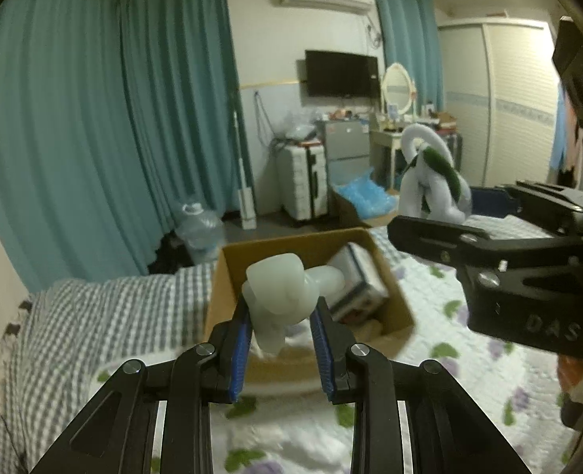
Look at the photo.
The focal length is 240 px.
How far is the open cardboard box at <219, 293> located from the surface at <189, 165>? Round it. 189 cm
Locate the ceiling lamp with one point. not visible
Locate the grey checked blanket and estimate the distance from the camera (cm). <96, 324>, 33 cm
